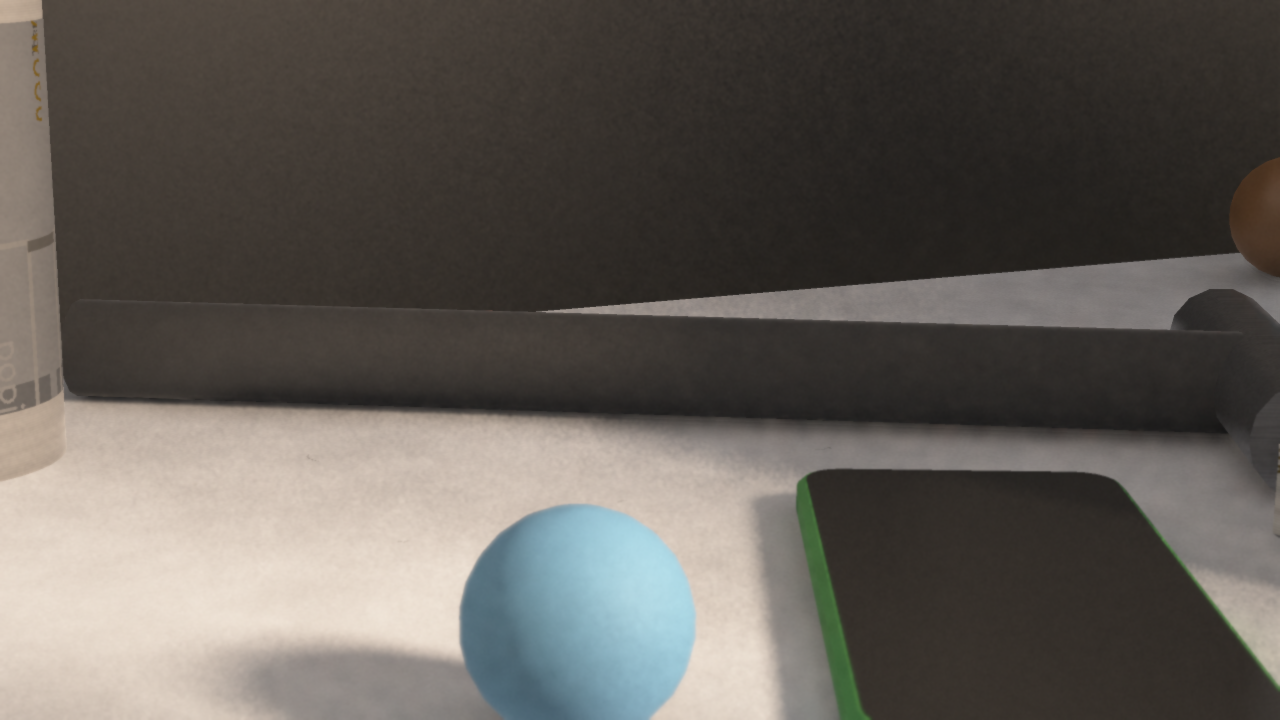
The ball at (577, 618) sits 0.29 meters from the camera.
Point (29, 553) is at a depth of 0.40 meters.
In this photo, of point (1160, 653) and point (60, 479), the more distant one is point (60, 479).
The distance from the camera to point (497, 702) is 0.30 meters.
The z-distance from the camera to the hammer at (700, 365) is 0.49 meters.
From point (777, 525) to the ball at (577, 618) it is 0.13 meters.
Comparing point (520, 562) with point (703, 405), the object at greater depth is point (703, 405).
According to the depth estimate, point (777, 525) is 0.42 meters from the camera.
